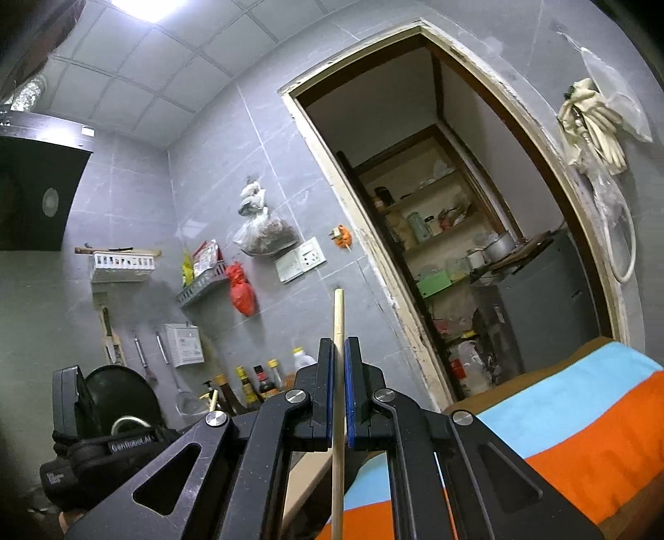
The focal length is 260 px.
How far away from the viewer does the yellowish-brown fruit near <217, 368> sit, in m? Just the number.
Not found.
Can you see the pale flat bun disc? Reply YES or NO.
NO.
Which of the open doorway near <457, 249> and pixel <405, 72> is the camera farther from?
open doorway near <457, 249>
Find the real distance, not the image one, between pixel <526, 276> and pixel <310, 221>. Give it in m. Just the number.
0.907
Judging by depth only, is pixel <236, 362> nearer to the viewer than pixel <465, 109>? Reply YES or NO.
YES.
